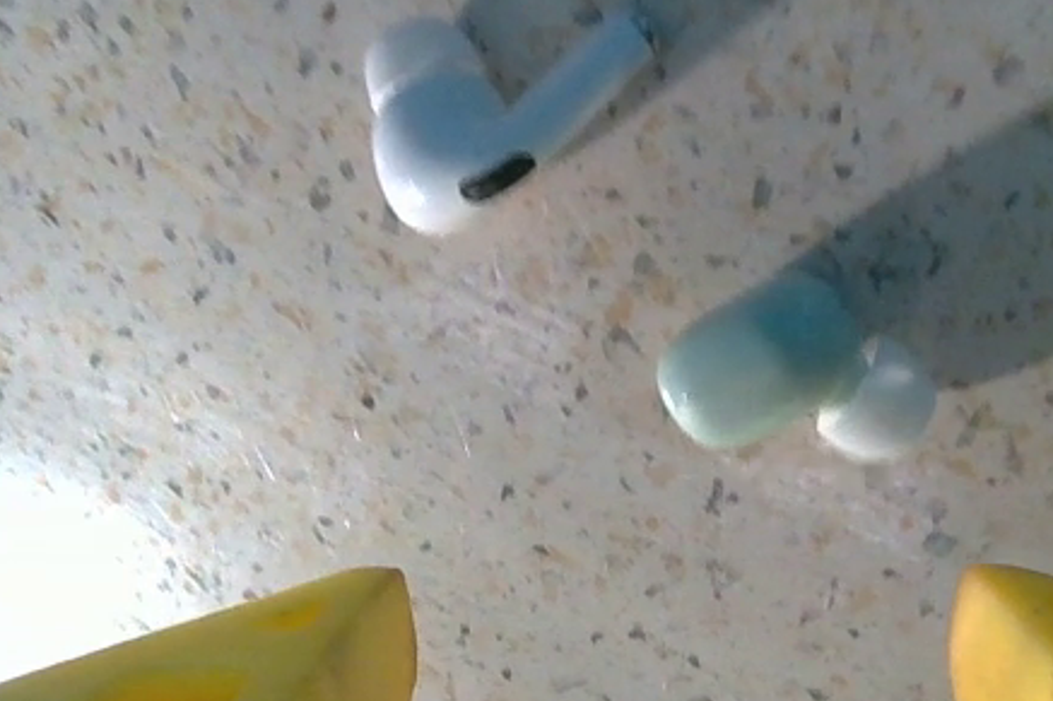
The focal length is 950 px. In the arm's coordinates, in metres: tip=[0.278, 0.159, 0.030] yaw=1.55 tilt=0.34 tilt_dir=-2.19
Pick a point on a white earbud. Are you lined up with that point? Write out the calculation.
White earbud: pixel (451, 145)
Going straight down, the gripper lands at: (728, 508)
Gap right in the image ~ -0.024 m
Gap up in the image ~ 0.046 m
Image right, in the arm's axes = (cos(yaw), sin(yaw)) = (cos(1.55), sin(1.55)) = (0.021, 1.000)
Image up, in the arm's axes = (-sin(yaw), cos(yaw)) = (-1.000, 0.021)
Move = gap right * image right + gap up * image up = -0.024 * (0.021, 1.000) + 0.046 * (-1.000, 0.021) = (-0.047, -0.023) m
New position = tip + move = (0.278, 0.159) + (-0.047, -0.023) = (0.231, 0.136) m
Length of the move = sqrt((-0.047)**2 + (-0.023)**2) = 0.052 m
Lined up (within 0.02 m)? 0.052 >= 0.02, so no
